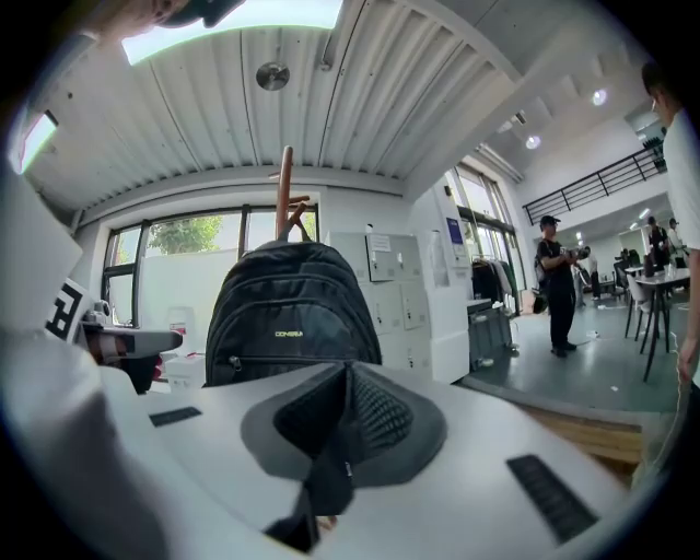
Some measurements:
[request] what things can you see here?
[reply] there's a black backpack, a brown wooden pole, pale lockers, windows, hanging clothes, tables, chairs and several people.
[request] Need to know the nearer one: the point located at (286, 185) or the spot at pixel (457, 341). Reply in plain English.
[reply] Between the point located at (286, 185) and the spot at pixel (457, 341), the one closer to the camera is the point located at (286, 185).
[request] What is the distance between the camera and the spot at pixel (200, 252), in m? Reply in plain English.
[reply] The depth of the spot at pixel (200, 252) is 1.60 m.
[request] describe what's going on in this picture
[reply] a fisheye view shows a black backpack standing upright in a bright room with a ribbed white ceiling, in front of windows and pale lockers. on the right, someone in dark clothes and a cap stands on the grey floor, with other people and tables further back. a pale grey and black piece of equipment fills the foreground.
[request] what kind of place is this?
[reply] a bright, open indoor workspace
